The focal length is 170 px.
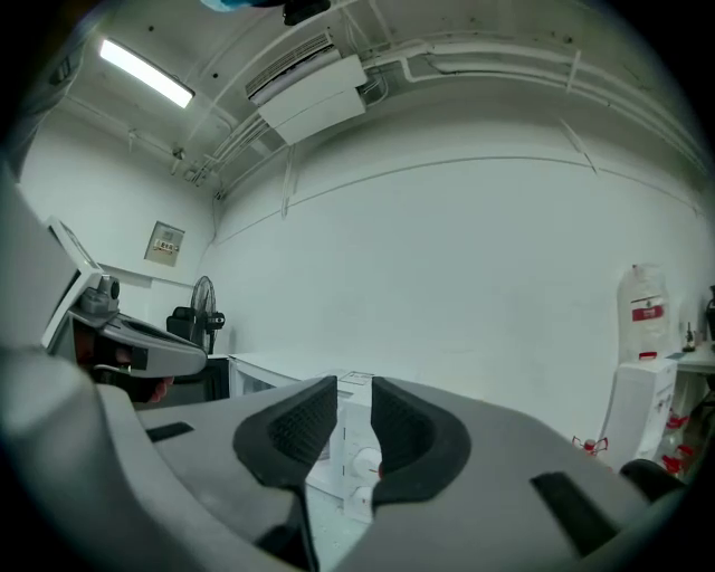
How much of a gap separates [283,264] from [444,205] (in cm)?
116.6

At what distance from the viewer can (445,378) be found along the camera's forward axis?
0.677 metres

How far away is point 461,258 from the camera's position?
745 mm

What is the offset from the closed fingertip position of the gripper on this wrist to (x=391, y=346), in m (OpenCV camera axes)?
(0.179, 0.226, 0.701)

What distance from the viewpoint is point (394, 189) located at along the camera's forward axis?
0.971 meters

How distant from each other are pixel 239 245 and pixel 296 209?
33.43 inches

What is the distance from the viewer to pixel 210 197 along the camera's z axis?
72.79 inches

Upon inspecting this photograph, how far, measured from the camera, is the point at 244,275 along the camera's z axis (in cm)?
145.3

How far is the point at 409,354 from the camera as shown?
0.767 m

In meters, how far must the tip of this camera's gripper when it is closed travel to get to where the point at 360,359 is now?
0.818

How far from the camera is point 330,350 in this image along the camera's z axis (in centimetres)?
94.5

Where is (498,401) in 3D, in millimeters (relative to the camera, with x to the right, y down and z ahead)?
(643, 503, 547)

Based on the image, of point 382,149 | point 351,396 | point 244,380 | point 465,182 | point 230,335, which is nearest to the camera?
point 351,396

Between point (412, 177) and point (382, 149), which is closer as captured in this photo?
point (412, 177)

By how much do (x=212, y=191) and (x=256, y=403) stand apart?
10.351ft

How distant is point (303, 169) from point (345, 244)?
1100 mm

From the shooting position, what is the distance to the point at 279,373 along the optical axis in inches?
10.75

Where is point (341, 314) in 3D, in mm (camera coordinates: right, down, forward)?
(-89, 136, 955)

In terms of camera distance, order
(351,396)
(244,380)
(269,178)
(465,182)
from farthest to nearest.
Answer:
(269,178), (465,182), (244,380), (351,396)

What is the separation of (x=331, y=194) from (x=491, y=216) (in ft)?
3.496

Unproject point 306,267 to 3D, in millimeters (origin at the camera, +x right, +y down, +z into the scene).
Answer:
(-345, -159, 1127)

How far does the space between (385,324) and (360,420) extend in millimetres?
679

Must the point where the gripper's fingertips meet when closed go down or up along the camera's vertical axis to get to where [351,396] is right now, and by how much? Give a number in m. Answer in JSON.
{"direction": "down", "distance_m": 0.094}

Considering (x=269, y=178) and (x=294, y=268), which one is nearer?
(x=294, y=268)

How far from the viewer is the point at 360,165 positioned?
1137 mm

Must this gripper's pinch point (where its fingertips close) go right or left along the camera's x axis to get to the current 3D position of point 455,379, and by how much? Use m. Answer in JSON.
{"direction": "right", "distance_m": 0.456}

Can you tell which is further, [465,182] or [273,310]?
[273,310]
